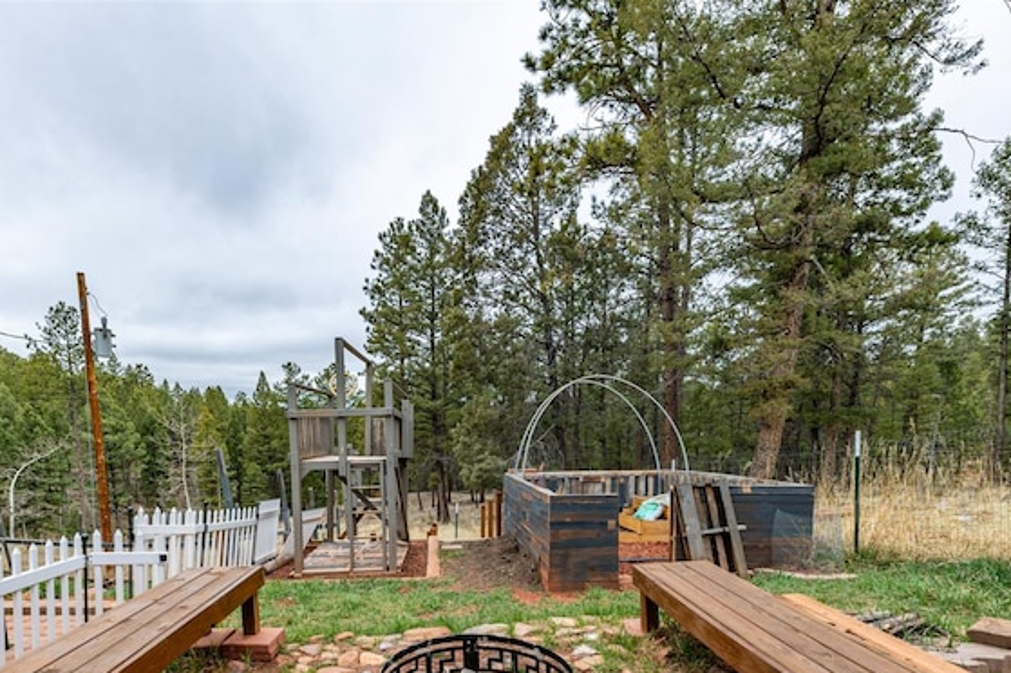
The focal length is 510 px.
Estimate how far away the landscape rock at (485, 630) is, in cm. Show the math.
Edge pixels: (463, 631), (508, 633)
Physical size ~ 27.0 cm
Size in pixels = sqrt((508 - 463)**2 + (633 - 631)**2) = 45 px
Depth = focal length * physical size / size in pixels = 510 * 27.0 / 45 = 306.0 cm
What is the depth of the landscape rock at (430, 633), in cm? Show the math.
Edge pixels: (403, 638), (448, 628)
Physical size ~ 28.0 cm
Size in pixels = sqrt((448 - 403)**2 + (638 - 628)**2) = 46 px
Depth = focal length * physical size / size in pixels = 510 * 28.0 / 46 = 310.4 cm
